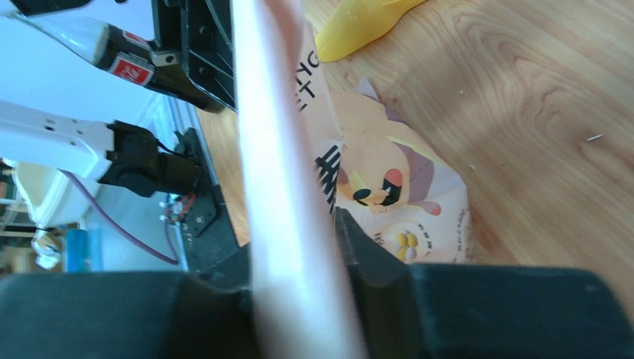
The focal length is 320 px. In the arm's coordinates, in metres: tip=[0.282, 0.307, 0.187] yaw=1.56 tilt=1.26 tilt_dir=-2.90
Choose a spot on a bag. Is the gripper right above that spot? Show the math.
Bag: pixel (280, 188)
Spot straight below the gripper: (432, 243)
Offset right in the image: about 0.045 m, ignoring height (the point only appears left of the landing spot because of the viewpoint)
Offset up in the image: about -0.008 m, ignoring height (the point only appears above the landing spot because of the viewpoint)
Image right, in the arm's axes = (cos(yaw), sin(yaw)) = (cos(1.56), sin(1.56)) = (0.011, 1.000)
Image up, in the arm's axes = (-sin(yaw), cos(yaw)) = (-1.000, 0.011)
Move = offset right * image right + offset up * image up = 0.045 * (0.011, 1.000) + (-0.008) * (-1.000, 0.011) = (0.008, 0.045) m
Target = tip + move = (0.282, 0.307) + (0.008, 0.045) = (0.290, 0.352) m
Length of the move = sqrt(0.008^2 + 0.045^2) = 0.046 m
Lined up (within 0.02 m)? 0.046 >= 0.02, so no
